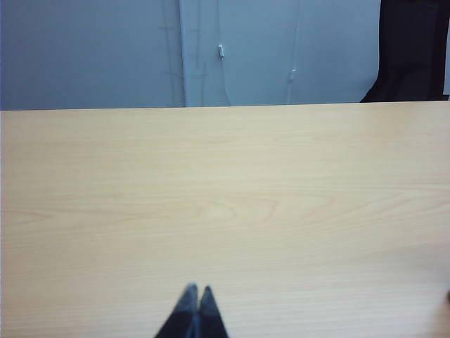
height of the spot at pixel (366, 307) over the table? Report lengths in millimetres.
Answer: approximately 0mm
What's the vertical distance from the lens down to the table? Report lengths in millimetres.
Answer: approximately 236mm
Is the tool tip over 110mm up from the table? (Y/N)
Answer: Y
